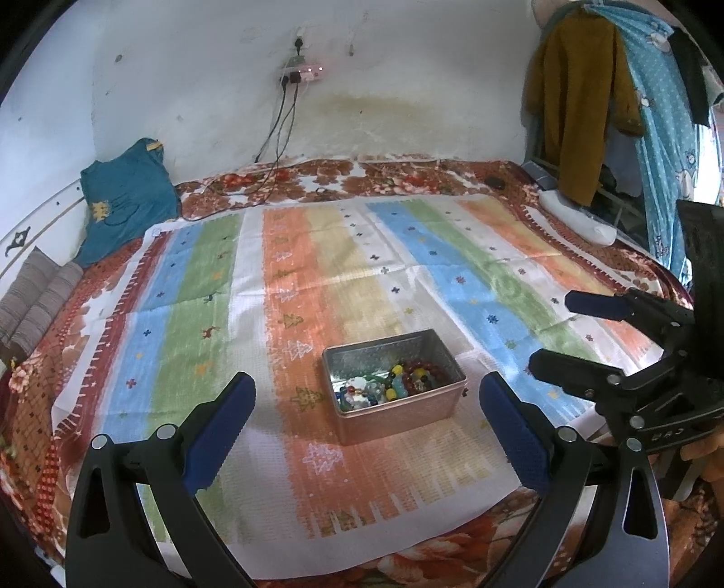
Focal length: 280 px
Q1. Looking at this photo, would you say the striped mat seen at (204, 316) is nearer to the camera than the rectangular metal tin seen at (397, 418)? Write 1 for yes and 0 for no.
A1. 0

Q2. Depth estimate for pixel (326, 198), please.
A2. 87.4 cm

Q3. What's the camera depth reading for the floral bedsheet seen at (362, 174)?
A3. 99.3 cm

